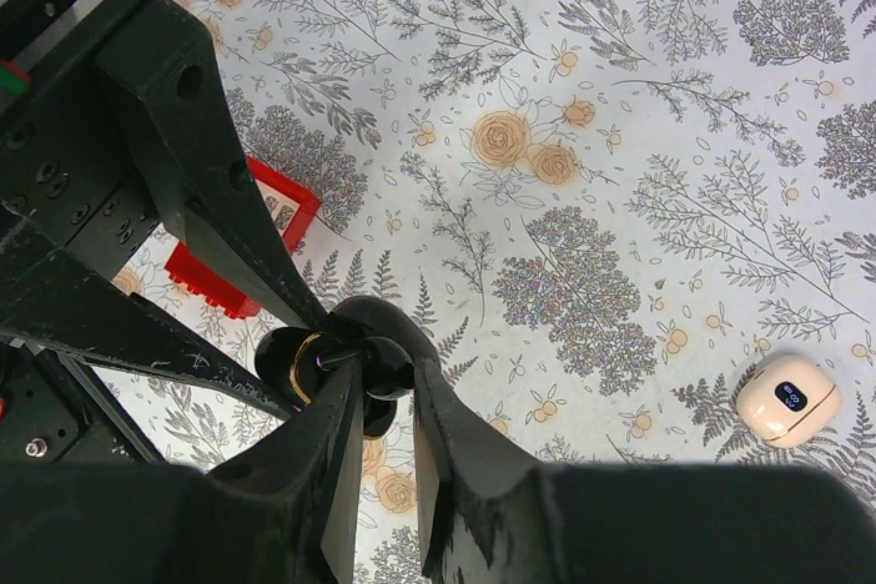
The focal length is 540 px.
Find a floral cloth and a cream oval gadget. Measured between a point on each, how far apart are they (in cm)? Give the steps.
Floral cloth: at (608, 174), depth ≈ 36.4 cm
Cream oval gadget: at (788, 402), depth ≈ 32.1 cm
Gap across the image ≈ 17.3 cm
Depth gap = 36.4 − 32.1 = 4.3 cm
Distance = √(gap across the image² + depth gap²) = √(17.3² + 4.3²) = 17.8 cm
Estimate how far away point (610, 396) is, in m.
0.357
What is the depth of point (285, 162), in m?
0.395
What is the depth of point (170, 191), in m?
0.143
